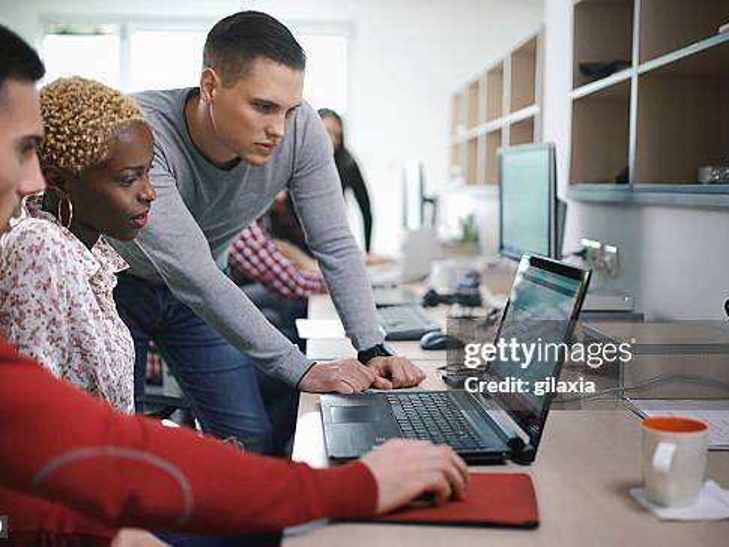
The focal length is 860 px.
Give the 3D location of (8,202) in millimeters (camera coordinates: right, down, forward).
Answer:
(-370, -74, 895)

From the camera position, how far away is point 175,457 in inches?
33.2

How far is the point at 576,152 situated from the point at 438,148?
4.58 meters

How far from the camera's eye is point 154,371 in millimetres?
2736

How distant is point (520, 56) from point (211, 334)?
2412 millimetres

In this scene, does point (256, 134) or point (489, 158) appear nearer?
point (256, 134)

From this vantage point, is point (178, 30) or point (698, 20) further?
point (178, 30)

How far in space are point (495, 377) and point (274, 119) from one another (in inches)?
27.5

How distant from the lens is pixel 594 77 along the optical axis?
2.53 metres

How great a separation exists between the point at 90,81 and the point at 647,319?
4.67ft

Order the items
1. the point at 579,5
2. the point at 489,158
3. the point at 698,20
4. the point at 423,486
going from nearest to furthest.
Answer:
1. the point at 423,486
2. the point at 698,20
3. the point at 579,5
4. the point at 489,158

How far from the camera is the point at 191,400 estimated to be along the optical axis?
2.08 meters

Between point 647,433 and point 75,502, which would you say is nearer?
point 75,502

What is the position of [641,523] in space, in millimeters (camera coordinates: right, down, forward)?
(309, 279, 961)

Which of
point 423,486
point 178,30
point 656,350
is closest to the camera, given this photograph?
point 423,486

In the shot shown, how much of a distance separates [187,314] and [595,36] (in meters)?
1.47

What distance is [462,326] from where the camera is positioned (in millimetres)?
2225

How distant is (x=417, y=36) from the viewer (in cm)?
706

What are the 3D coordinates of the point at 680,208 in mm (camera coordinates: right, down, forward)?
(732, -152, 1997)

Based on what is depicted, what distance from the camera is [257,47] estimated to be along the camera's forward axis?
173 cm

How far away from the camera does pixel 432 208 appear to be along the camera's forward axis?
17.1 feet

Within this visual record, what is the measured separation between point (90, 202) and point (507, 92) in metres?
2.92

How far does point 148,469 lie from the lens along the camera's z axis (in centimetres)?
82
